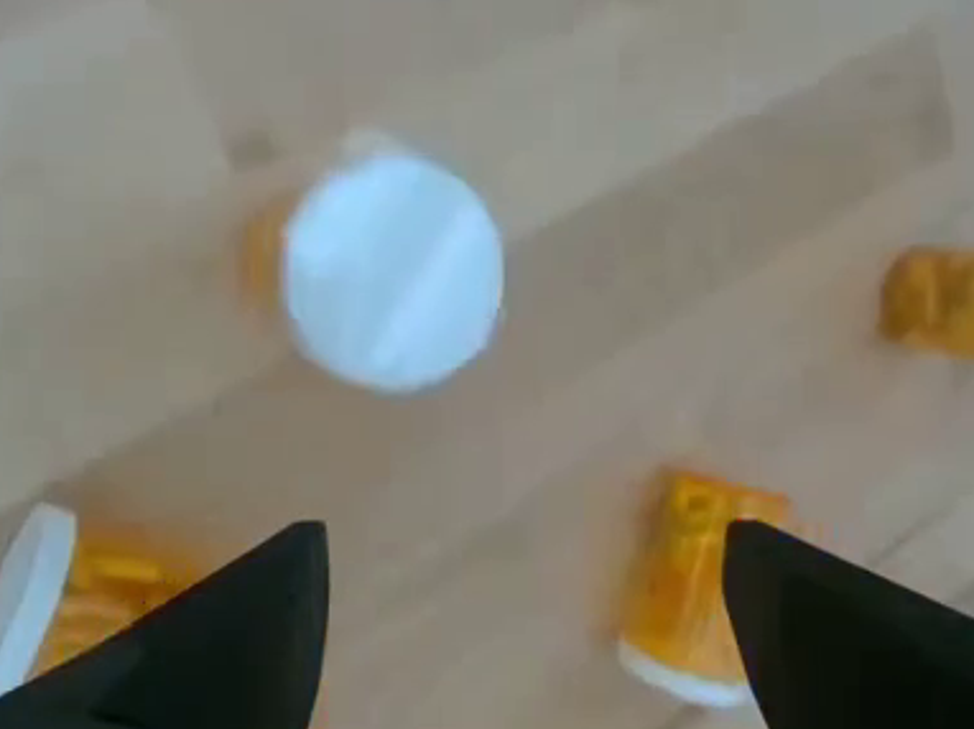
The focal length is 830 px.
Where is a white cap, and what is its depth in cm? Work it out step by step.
Position in the image: (391, 258)
Endpoints: (391, 151), (391, 391)
Span in the image = 391 - 151 = 240 px
Real span ~ 4.5 cm
Depth = focal length * real span / span in the image = 830 * 4.5 / 240 = 15.6 cm
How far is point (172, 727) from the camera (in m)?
0.062
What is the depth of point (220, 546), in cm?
22.2
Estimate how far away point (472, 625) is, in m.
0.262
